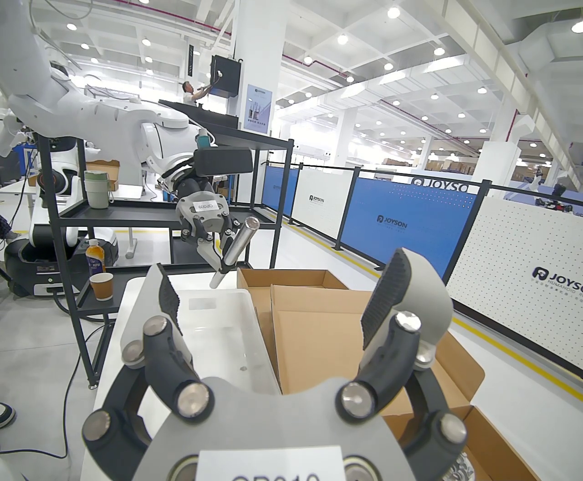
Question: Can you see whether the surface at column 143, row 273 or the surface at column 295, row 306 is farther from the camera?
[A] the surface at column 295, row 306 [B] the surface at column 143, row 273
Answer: [B] the surface at column 143, row 273

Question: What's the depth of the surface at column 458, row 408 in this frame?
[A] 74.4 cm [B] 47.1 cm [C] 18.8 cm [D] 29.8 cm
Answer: [D] 29.8 cm

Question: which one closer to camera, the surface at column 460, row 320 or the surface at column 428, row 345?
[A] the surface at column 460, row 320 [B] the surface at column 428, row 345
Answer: [B] the surface at column 428, row 345

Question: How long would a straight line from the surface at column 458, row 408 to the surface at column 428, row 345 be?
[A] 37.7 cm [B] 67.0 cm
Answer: [A] 37.7 cm

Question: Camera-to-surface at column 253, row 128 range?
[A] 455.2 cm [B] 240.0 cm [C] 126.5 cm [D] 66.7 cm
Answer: [B] 240.0 cm

